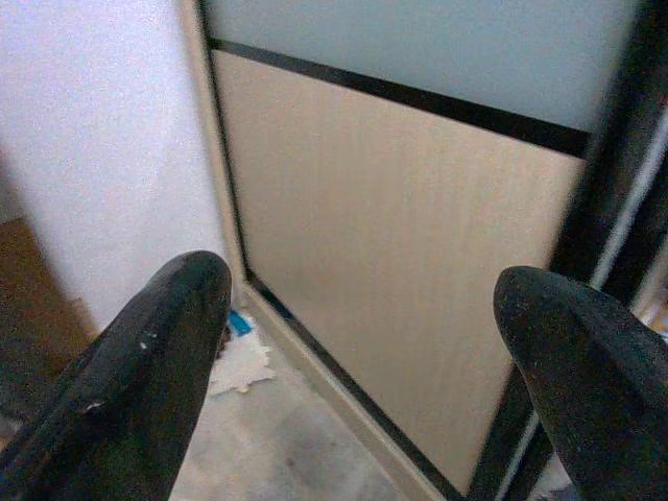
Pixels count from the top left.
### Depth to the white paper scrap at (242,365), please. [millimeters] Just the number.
1009

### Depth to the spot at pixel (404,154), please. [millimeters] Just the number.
503

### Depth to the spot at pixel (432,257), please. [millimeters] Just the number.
529

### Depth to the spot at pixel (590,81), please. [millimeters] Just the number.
316

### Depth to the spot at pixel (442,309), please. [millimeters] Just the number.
552

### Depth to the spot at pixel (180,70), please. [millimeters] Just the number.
858

